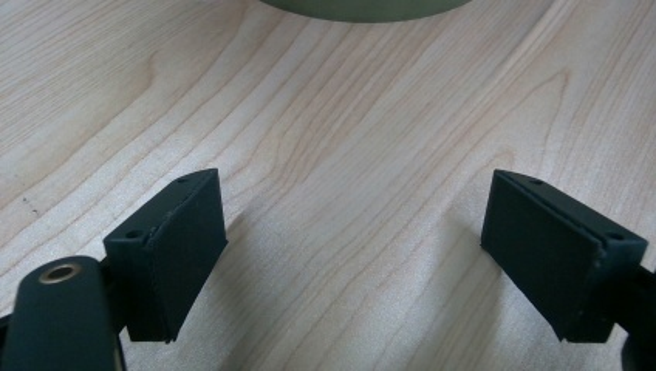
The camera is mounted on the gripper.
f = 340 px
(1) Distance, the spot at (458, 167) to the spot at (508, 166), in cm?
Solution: about 1.7 cm
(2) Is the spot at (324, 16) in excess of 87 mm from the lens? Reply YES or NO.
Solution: YES
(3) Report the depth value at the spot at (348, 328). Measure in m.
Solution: about 0.092 m
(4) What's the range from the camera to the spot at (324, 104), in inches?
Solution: about 4.9 in
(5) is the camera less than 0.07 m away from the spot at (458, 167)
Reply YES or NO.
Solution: NO
